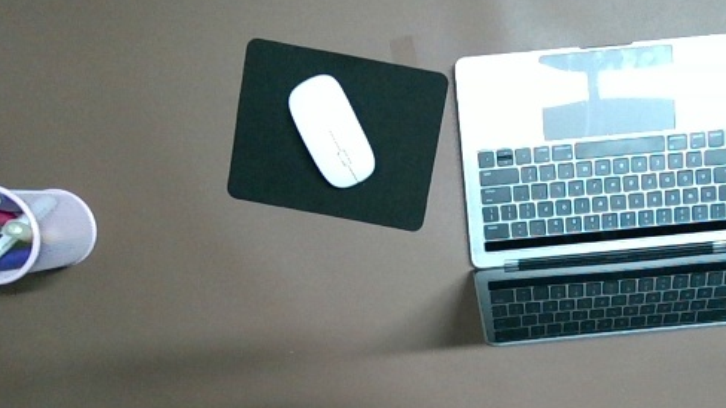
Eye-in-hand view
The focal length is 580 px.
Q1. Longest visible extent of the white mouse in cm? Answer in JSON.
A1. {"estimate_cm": 11.3}

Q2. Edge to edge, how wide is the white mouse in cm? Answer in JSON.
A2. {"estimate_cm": 5.6}

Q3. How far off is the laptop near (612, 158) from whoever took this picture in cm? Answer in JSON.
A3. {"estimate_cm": 58.7}

